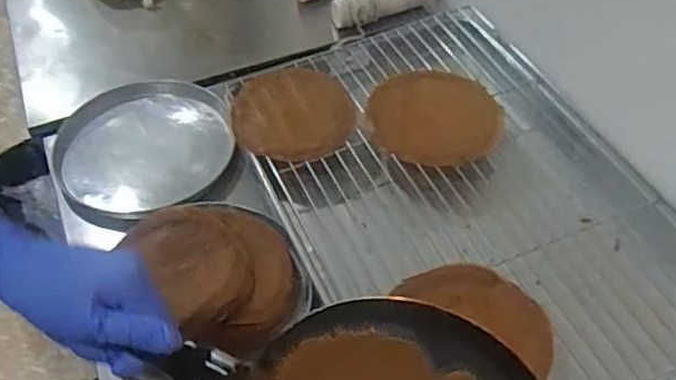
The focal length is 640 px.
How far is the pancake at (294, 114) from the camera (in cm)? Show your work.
Edge pixels: (230, 114), (357, 114)
Real size ~ 17.4 cm
Apparent size = 357 - 230 = 127 px
Distance = focal length * real size / apparent size = 640 * 17.4 / 127 = 87.7 cm
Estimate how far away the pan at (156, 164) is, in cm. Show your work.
Edge pixels: (52, 154), (238, 154)
Real size ~ 26.7 cm
Apparent size = 238 - 52 = 186 px
Distance = focal length * real size / apparent size = 640 * 26.7 / 186 = 91.9 cm
